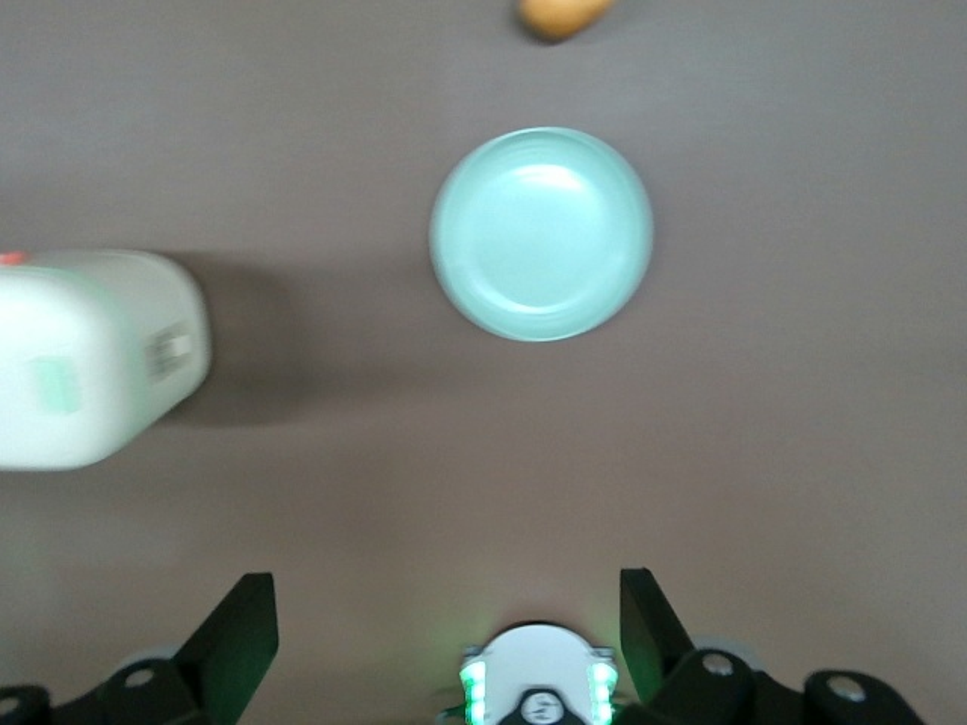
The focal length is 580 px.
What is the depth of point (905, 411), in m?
0.62
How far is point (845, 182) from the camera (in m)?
0.55
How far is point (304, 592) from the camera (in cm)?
71.1
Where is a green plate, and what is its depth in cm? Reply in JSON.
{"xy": [541, 218], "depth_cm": 55.6}
